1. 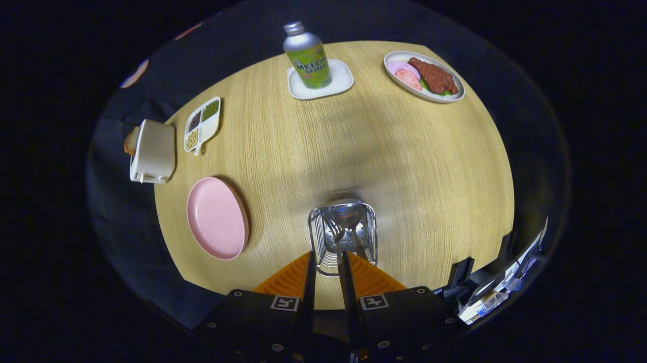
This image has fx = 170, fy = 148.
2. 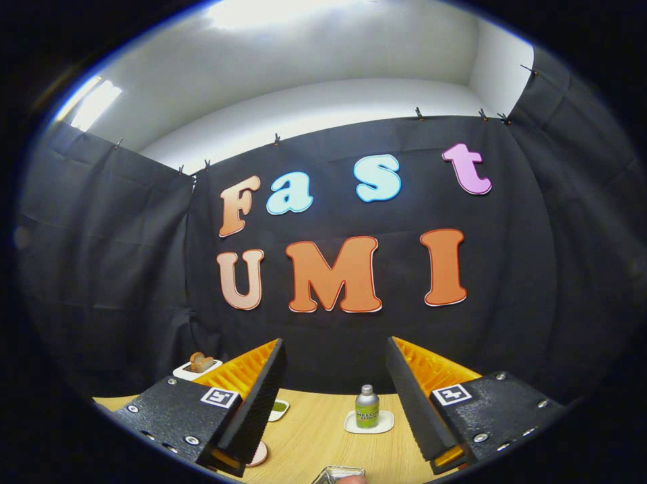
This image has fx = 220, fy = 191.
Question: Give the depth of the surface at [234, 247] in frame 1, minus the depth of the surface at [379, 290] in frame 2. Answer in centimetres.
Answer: -41.4 centimeters

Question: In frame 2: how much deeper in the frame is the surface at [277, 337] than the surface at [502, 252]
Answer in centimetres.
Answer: 20.5 centimeters

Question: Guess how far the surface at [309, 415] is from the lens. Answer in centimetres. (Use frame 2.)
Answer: 48.5 centimeters

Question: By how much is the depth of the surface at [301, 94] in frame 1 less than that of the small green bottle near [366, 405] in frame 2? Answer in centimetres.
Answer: 8.6 centimeters

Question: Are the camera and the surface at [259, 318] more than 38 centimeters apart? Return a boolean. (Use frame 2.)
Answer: True

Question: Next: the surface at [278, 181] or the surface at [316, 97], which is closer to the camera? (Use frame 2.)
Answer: The surface at [278, 181]

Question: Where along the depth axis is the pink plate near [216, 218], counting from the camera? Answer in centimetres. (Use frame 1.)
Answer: 31.6 centimeters

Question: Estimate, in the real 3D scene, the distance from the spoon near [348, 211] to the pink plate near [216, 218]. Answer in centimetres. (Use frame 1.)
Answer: 29.8 centimeters

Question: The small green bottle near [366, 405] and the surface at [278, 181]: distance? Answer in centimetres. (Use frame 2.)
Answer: 100.6 centimeters

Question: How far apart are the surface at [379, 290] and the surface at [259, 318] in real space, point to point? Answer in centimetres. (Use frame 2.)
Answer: 51.5 centimeters

